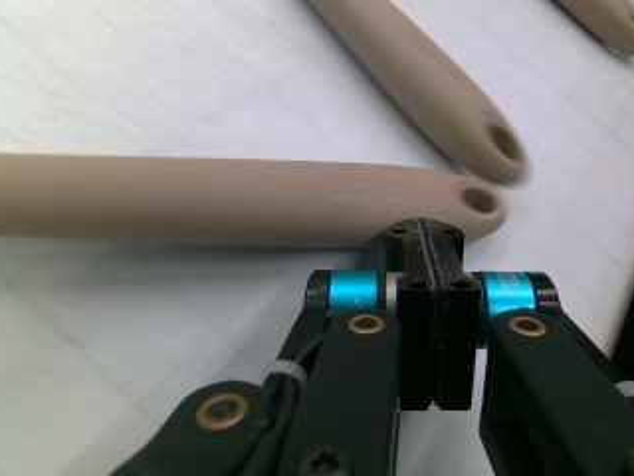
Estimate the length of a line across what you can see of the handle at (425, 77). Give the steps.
Real size ≈ 2.3 cm
Edges: (397, 104), (448, 57)
Size in pixels = √((448 - 397)² + (104 - 57)²) = 69 px
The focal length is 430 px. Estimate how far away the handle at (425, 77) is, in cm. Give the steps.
Distance = focal length · real size / size in pixels = 430 · 2.3 / 69 = 14.3 cm
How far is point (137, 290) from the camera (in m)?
0.091
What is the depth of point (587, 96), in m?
0.188
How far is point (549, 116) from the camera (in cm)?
17.2
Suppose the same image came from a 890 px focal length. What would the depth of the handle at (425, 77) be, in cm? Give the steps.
Distance = focal length · real size / size in pixels = 890 · 2.3 / 69 = 29.7 cm
